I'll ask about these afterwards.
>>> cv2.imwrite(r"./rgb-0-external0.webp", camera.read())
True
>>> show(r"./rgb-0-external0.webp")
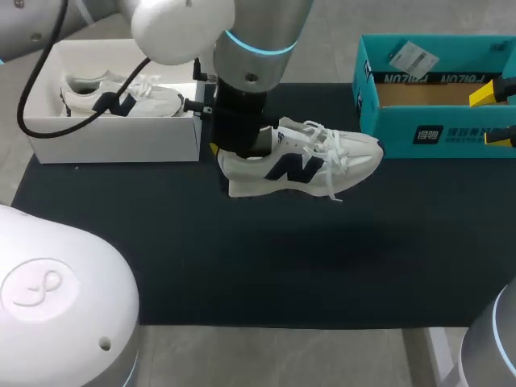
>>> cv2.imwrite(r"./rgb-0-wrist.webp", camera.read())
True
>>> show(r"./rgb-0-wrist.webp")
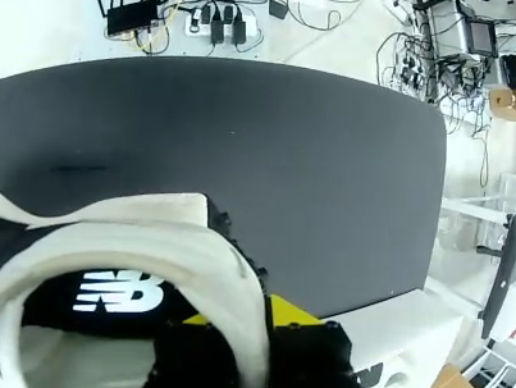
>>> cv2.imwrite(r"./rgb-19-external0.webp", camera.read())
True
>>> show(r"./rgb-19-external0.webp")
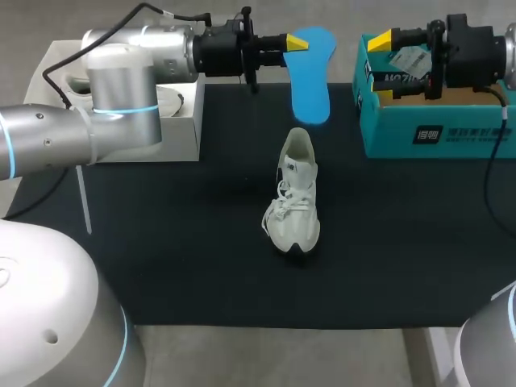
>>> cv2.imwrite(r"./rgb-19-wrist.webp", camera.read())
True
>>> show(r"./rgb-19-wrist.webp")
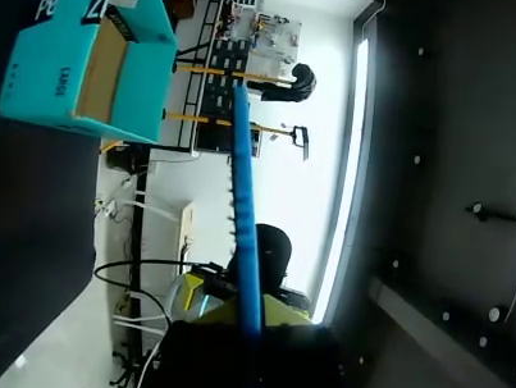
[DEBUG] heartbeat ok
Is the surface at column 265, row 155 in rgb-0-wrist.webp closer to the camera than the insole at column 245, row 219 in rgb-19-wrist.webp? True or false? False
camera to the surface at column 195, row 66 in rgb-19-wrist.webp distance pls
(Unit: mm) 2488
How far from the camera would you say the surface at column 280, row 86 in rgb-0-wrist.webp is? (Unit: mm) 351
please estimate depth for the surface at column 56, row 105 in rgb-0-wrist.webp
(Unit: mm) 269
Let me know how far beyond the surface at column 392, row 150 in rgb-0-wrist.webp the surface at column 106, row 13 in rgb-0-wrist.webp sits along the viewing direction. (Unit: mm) 336
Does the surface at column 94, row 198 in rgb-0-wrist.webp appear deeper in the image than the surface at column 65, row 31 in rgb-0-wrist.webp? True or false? False
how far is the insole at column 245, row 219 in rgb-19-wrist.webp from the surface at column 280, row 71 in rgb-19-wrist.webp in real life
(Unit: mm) 3416
